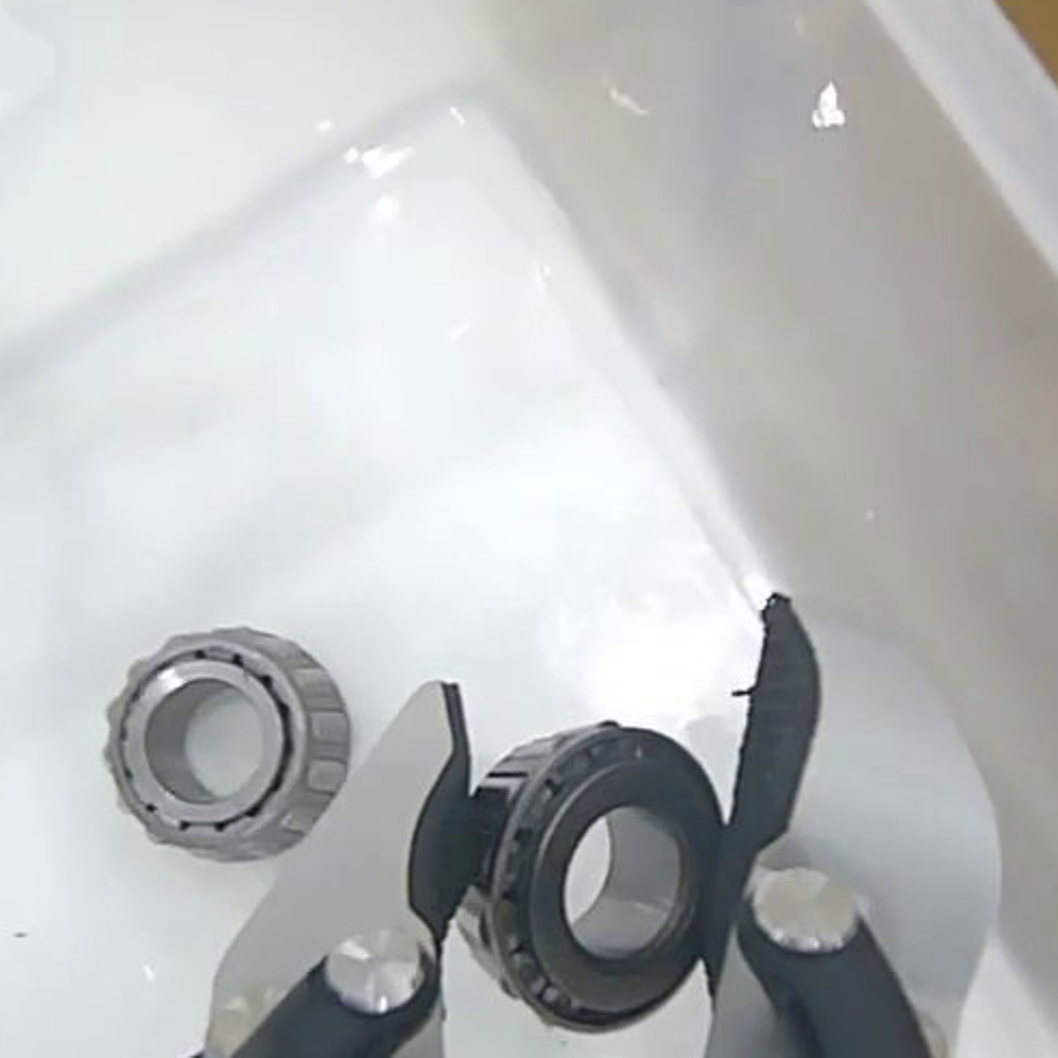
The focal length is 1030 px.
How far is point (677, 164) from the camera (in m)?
0.133
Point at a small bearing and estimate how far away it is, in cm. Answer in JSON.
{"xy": [287, 694], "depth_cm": 16.2}
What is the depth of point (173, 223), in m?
0.180
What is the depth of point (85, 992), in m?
0.174
